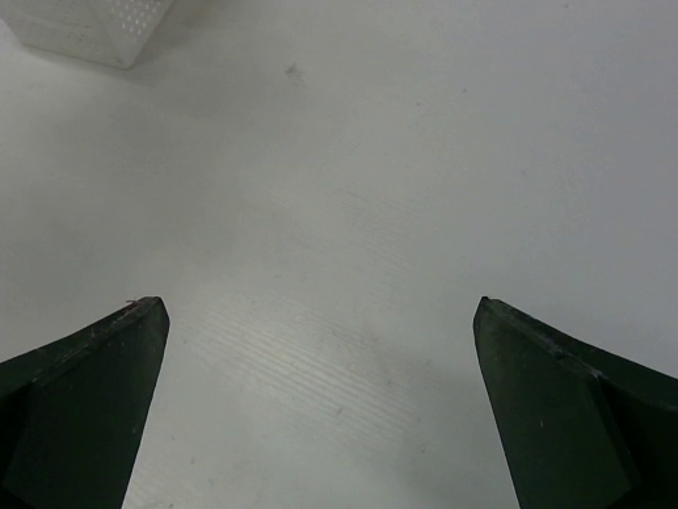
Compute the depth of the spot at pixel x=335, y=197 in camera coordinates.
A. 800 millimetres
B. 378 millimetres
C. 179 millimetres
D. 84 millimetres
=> B. 378 millimetres
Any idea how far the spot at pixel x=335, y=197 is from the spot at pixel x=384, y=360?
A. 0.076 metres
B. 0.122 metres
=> B. 0.122 metres
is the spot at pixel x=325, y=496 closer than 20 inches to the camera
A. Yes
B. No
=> A. Yes
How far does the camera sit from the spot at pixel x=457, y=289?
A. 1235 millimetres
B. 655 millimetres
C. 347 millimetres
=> C. 347 millimetres
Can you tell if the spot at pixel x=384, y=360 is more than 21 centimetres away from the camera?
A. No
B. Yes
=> B. Yes
